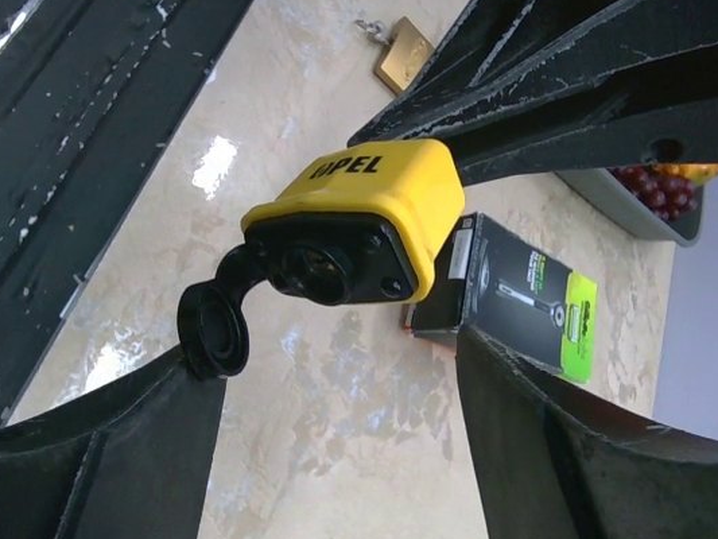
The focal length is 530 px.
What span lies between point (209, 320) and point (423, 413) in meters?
0.37

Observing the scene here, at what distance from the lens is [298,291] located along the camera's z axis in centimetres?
13.1

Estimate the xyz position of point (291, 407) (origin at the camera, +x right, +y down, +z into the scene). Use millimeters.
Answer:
(-49, 99, 379)

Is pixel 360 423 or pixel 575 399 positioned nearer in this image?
pixel 575 399

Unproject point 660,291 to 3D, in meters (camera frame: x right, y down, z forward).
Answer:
(0.435, 0.032, 0.769)

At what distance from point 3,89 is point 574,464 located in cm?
33.2

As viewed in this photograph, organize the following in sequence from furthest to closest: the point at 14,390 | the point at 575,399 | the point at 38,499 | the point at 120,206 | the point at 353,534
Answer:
the point at 353,534
the point at 120,206
the point at 14,390
the point at 575,399
the point at 38,499

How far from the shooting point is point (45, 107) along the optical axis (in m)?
0.30

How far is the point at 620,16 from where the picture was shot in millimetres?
123

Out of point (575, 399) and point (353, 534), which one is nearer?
point (575, 399)

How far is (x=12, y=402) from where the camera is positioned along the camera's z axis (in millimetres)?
277

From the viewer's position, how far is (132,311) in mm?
319

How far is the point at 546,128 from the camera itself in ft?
0.47

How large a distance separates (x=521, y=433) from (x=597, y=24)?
9.5cm

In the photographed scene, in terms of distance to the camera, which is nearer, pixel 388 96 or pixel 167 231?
pixel 167 231

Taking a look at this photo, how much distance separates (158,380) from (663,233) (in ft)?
2.31

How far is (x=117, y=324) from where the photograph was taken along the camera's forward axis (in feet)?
1.03

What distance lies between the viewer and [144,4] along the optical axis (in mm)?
339

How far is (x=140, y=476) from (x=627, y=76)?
15.1cm

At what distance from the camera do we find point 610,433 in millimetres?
74

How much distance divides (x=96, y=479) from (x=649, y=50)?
14.3cm

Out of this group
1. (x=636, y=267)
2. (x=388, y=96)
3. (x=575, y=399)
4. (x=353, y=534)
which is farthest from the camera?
(x=636, y=267)

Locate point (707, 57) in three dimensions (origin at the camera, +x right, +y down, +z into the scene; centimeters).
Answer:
(9.0, -5.5, 13.7)
